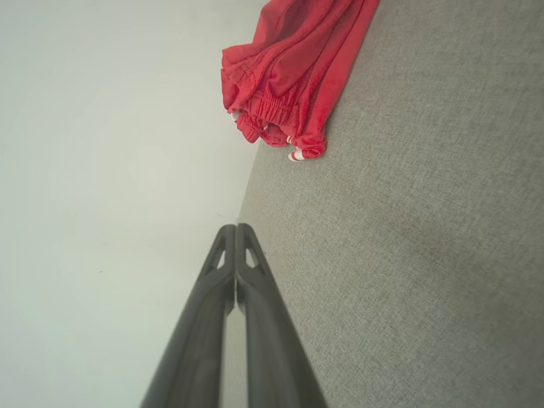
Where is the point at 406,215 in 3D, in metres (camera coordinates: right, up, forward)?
(0.078, -0.007, 0.168)

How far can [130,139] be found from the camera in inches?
21.96

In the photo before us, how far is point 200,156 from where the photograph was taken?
599 mm

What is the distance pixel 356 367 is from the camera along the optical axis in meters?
0.172

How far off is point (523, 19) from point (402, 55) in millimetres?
73

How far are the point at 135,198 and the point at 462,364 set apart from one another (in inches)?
24.26

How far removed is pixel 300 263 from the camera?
252 millimetres

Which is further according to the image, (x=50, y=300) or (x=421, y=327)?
(x=50, y=300)

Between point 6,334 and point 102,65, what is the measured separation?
0.711 meters

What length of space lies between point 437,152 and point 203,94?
0.500 m

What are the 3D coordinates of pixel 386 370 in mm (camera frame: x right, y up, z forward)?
(65, -94, 155)

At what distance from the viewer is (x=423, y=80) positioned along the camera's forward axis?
0.594 feet

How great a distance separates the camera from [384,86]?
210 mm

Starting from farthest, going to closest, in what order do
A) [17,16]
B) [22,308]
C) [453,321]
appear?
[22,308], [17,16], [453,321]

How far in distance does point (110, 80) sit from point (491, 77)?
584 mm

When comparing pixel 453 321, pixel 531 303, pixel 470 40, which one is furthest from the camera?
pixel 470 40

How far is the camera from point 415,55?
192 millimetres

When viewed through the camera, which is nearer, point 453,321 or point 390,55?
point 453,321

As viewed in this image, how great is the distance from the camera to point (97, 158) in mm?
554

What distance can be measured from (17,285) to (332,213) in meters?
0.777

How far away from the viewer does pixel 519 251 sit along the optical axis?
4.61 inches

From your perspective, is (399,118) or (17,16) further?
(17,16)

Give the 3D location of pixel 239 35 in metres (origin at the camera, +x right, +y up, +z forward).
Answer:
(-0.063, 0.319, 0.544)
